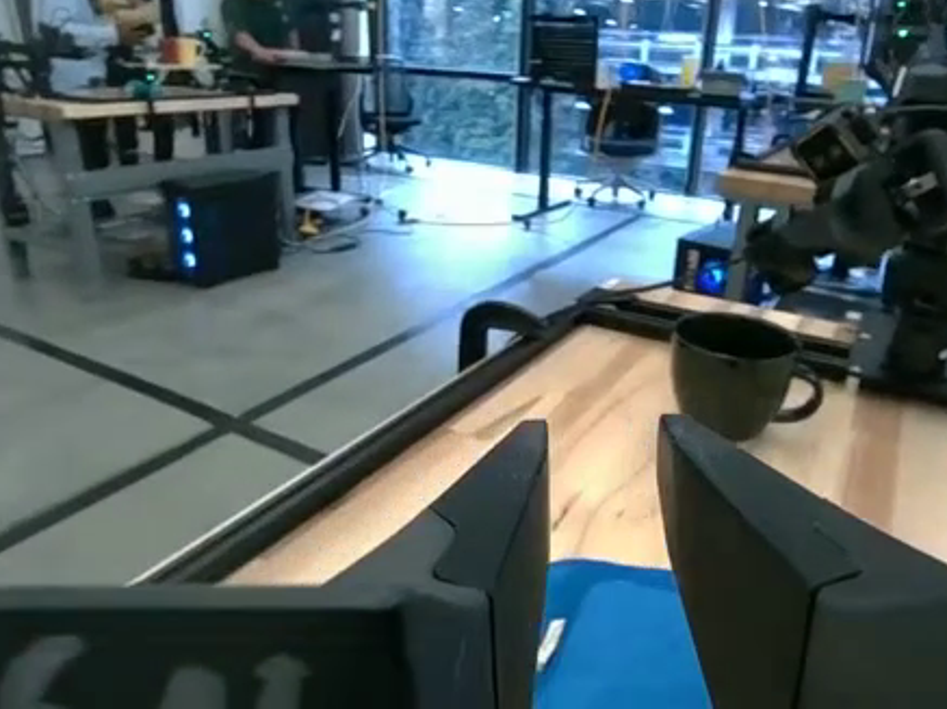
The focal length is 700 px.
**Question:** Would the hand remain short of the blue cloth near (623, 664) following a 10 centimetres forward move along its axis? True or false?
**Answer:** true

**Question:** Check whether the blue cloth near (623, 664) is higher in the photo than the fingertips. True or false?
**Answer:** false

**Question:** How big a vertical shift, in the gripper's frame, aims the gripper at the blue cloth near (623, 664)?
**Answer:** down: 24.1 centimetres

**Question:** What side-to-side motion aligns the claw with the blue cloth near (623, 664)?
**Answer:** right: 3.5 centimetres

